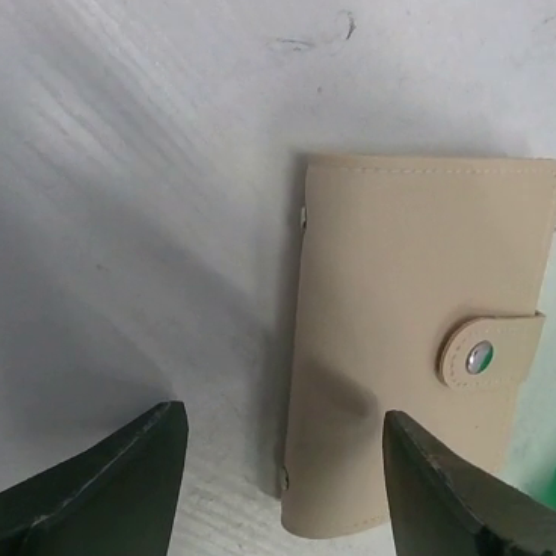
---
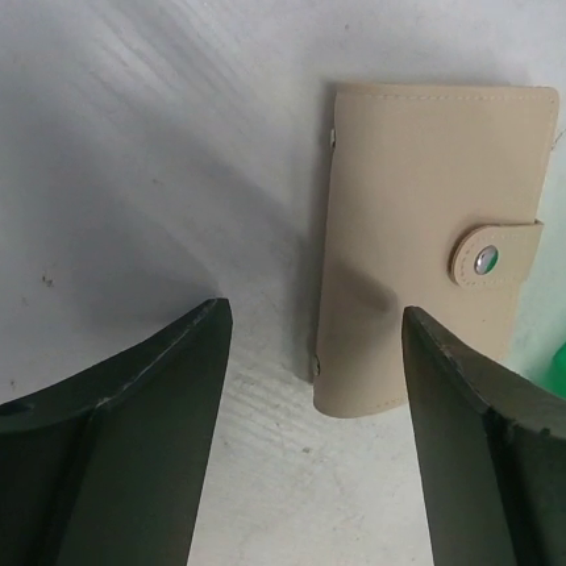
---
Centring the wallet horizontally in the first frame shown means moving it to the left.
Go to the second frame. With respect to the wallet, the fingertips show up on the left side of the frame.
